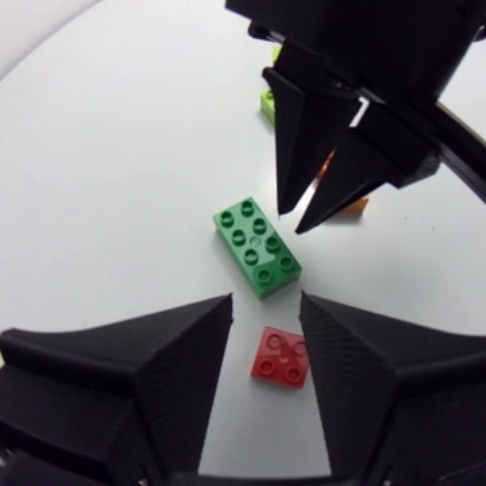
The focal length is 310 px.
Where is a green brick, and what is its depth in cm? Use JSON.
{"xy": [270, 267], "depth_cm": 19.0}
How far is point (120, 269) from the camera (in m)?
0.208
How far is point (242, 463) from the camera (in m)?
0.147
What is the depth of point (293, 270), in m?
0.189
